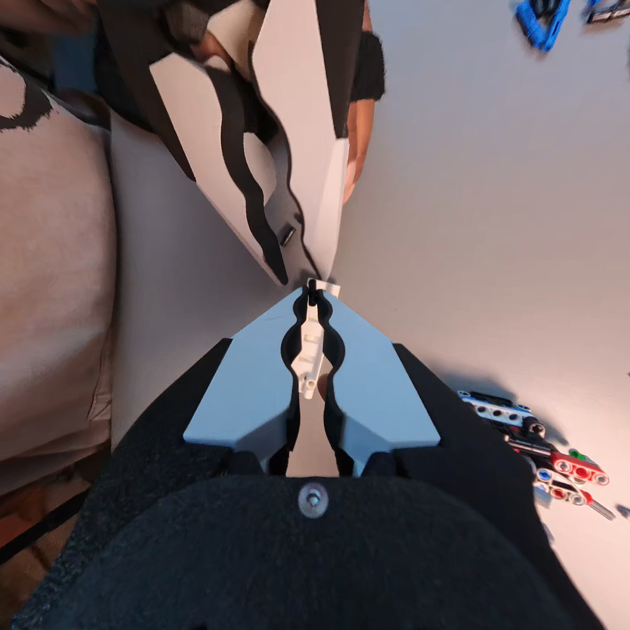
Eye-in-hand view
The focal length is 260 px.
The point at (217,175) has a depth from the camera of 12 cm.
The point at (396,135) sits 17 cm from the camera.
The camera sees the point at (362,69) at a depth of 11 cm.
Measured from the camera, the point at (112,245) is 24 cm away.
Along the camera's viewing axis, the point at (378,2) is 17 cm out.
